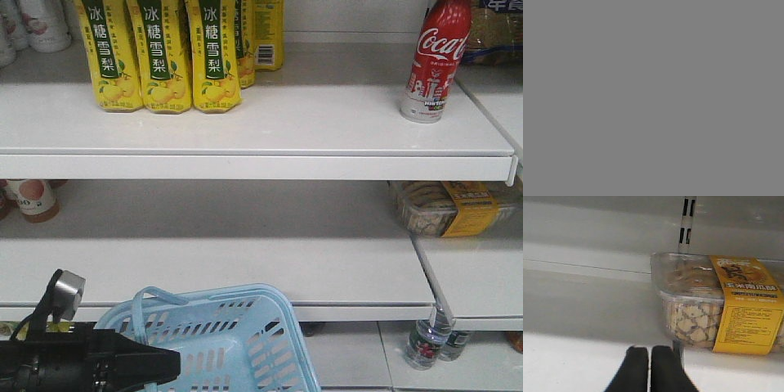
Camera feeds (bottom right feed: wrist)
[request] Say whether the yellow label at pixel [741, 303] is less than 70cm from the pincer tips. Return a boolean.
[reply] true
